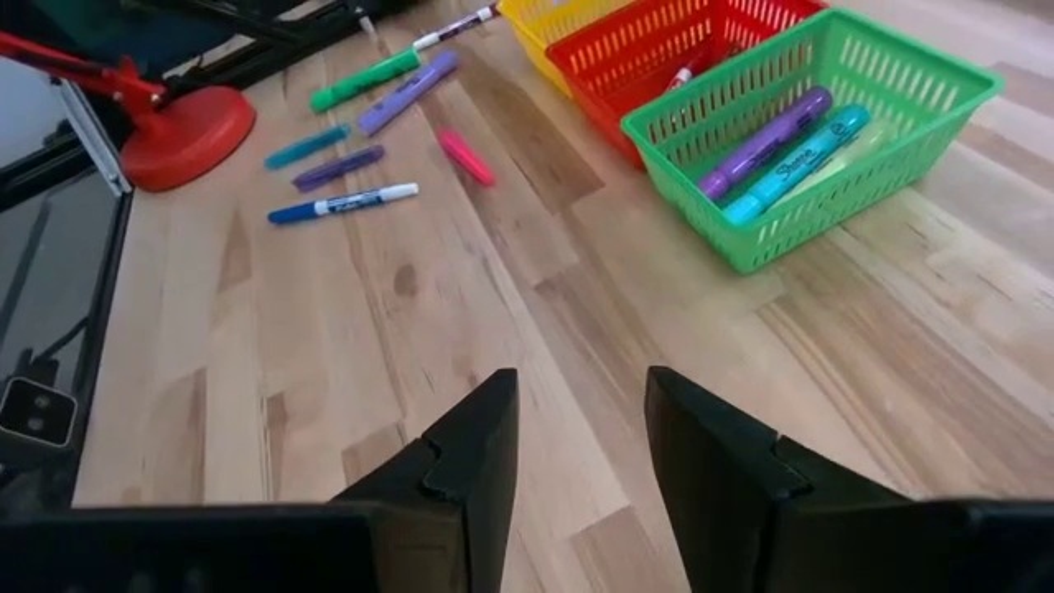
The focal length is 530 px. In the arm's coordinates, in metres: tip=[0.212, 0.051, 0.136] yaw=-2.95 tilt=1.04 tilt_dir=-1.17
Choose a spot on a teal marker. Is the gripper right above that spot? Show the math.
Teal marker: at (802, 162)
Spot straight below the gripper: (680, 546)
Offset right in the image ~ 0.101 m
Offset up in the image ~ 0.194 m
Image right, in the arm's axes = (cos(yaw), sin(yaw)) = (cos(-2.95), sin(-2.95)) = (-0.982, -0.190)
Image up, in the arm's axes = (-sin(yaw), cos(yaw)) = (0.190, -0.982)
Move = offset right * image right + offset up * image up = 0.101 * (-0.982, -0.190) + 0.194 * (0.190, -0.982) = (-0.062, -0.210) m
Goal = tip + move = (0.212, 0.051) + (-0.062, -0.210) = (0.150, -0.159) m
Distance to move = sqrt((-0.062)**2 + (-0.210)**2) = 0.219 m
Lined up (within 0.02 m)? 0.219 >= 0.02, so no
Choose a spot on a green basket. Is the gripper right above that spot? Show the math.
Green basket: at (919, 89)
Spot straight below the gripper: (680, 546)
Offset right in the image ~ 0.164 m
Offset up in the image ~ 0.211 m
Image right, in the arm's axes = (cos(yaw), sin(yaw)) = (cos(-2.95), sin(-2.95)) = (-0.982, -0.190)
Image up, in the arm's axes = (-sin(yaw), cos(yaw)) = (0.190, -0.982)
Move = offset right * image right + offset up * image up = 0.164 * (-0.982, -0.190) + 0.211 * (0.190, -0.982) = (-0.121, -0.238) m
Goal = tip + move = (0.212, 0.051) + (-0.121, -0.238) = (0.091, -0.187) m
Distance to move = sqrt((-0.121)**2 + (-0.238)**2) = 0.267 m
Lined up (within 0.02 m)? 0.267 >= 0.02, so no
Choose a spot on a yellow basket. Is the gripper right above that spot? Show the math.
Yellow basket: at (550, 27)
Spot straight below the gripper: (680, 546)
Offset right in the image ~ -0.045 m
Offset up in the image ~ 0.428 m
Image right, in the arm's axes = (cos(yaw), sin(yaw)) = (cos(-2.95), sin(-2.95)) = (-0.982, -0.190)
Image up, in the arm's axes = (-sin(yaw), cos(yaw)) = (0.190, -0.982)
Move = offset right * image right + offset up * image up = -0.045 * (-0.982, -0.190) + 0.428 * (0.190, -0.982) = (0.126, -0.412) m
Goal = tip + move = (0.212, 0.051) + (0.126, -0.412) = (0.338, -0.361) m
Distance to move = sqrt(0.126**2 + (-0.412)**2) = 0.431 m
Lined up (within 0.02 m)? 0.431 >= 0.02, so no
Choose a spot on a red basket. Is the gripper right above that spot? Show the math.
Red basket: at (620, 58)
Spot straight below the gripper: (680, 546)
Offset right in the image ~ 0.010 m, after correcting for the viewing angle (in raw pixels, the point is left of the landing spot)
Offset up in the image ~ 0.336 m
Image right, in the arm's axes = (cos(yaw), sin(yaw)) = (cos(-2.95), sin(-2.95)) = (-0.982, -0.190)
Image up, in the arm's axes = (-sin(yaw), cos(yaw)) = (0.190, -0.982)
Move = offset right * image right + offset up * image up = 0.010 * (-0.982, -0.190) + 0.336 * (0.190, -0.982) = (0.054, -0.332) m
Goal = tip + move = (0.212, 0.051) + (0.054, -0.332) = (0.266, -0.281) m
Distance to move = sqrt(0.054**2 + (-0.332)**2) = 0.336 m
Lined up (within 0.02 m)? 0.336 >= 0.02, so no
